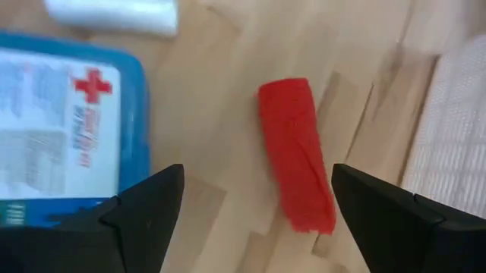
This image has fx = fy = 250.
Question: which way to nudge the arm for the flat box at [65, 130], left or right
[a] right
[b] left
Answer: [b] left

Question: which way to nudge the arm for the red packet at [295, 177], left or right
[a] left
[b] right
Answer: [b] right

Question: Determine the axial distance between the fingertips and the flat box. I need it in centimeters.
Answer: 2.0 centimeters

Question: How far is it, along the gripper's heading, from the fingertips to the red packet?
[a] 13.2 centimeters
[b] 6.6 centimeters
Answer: [b] 6.6 centimeters

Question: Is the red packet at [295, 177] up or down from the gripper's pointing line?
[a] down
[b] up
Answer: [a] down

